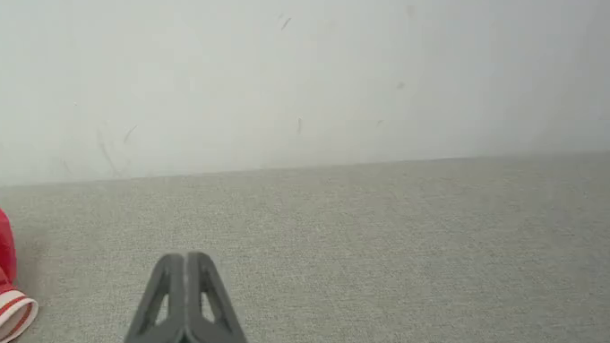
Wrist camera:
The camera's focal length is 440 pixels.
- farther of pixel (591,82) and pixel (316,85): pixel (591,82)
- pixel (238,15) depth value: 518 mm
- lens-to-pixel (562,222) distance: 412 mm
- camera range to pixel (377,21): 562 mm
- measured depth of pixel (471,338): 283 mm
